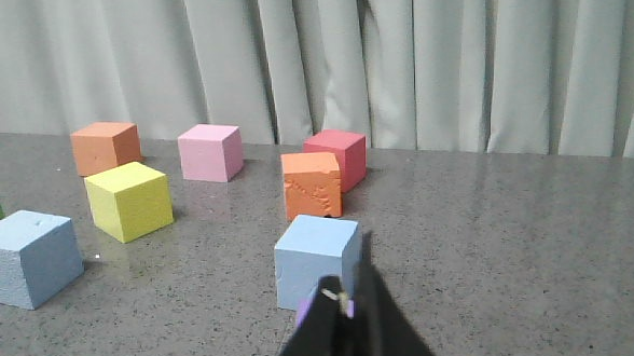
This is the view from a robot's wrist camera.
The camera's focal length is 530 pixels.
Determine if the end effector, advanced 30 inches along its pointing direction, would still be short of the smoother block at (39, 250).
No
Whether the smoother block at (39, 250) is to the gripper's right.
No
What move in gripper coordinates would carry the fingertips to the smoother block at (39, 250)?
Left 10.5 inches, down 6.2 inches, forward 12.1 inches
